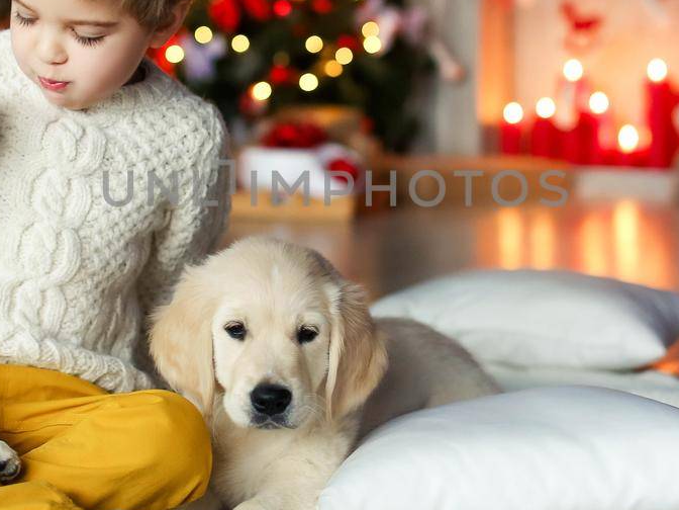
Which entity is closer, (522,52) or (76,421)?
(76,421)

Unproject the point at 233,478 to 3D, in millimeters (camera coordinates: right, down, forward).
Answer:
(-124, 261, 2016)

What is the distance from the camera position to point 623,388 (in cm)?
283

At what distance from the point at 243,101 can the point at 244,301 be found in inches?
154

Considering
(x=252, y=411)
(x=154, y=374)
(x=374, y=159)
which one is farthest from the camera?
(x=374, y=159)

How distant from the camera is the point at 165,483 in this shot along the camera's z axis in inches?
73.9

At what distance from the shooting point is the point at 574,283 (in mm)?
3003

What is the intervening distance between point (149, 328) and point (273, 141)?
3243mm

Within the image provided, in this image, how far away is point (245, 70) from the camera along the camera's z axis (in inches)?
229

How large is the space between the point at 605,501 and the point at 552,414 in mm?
128

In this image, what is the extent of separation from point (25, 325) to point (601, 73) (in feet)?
15.8

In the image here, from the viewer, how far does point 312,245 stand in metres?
4.52

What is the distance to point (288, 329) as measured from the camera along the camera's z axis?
1894mm

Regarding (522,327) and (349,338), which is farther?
(522,327)

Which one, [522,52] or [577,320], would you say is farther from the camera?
[522,52]

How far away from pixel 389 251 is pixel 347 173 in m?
0.80

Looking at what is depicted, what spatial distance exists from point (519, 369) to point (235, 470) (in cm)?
101

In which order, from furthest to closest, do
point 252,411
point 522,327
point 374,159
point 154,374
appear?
point 374,159 > point 522,327 > point 154,374 > point 252,411

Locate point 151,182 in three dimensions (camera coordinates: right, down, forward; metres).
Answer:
(-0.23, -0.09, 2.09)

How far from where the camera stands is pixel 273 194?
518cm

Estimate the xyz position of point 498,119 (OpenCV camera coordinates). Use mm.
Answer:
(606, -514, 6495)

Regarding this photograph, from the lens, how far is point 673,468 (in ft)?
6.30

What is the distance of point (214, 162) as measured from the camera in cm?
218
